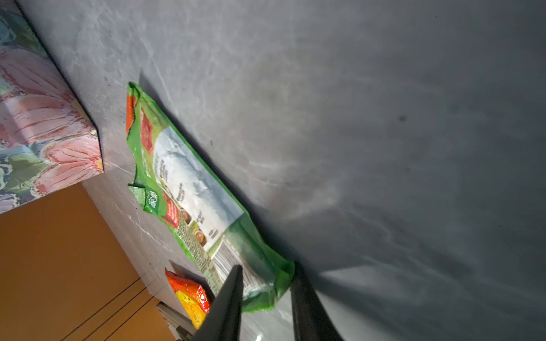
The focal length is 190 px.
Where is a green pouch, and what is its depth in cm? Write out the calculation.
Position in the image: (177, 188)
Edges: (127, 131), (275, 303)
Apparent span = sqrt((275 - 127)^2 + (303 - 131)^2) = 227 px
Real span ≈ 13.9 cm
Distance from the camera = focal length * real span / apparent span = 190 * 13.9 / 227 = 11.6 cm
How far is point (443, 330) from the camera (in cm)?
6.2
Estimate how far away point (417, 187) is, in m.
0.051
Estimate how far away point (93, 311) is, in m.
0.541
